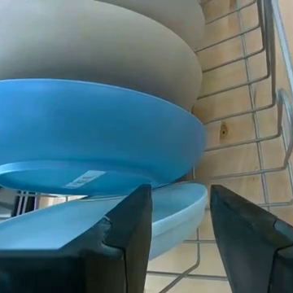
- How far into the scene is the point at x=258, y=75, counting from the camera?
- 24.6 centimetres
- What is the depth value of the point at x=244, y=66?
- 25.6 centimetres
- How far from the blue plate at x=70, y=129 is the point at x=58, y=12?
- 5.9 centimetres
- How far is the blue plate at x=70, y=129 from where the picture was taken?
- 13.3 centimetres
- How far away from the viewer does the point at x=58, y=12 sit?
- 13.4 centimetres
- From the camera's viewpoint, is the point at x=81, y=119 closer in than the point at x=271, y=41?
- yes
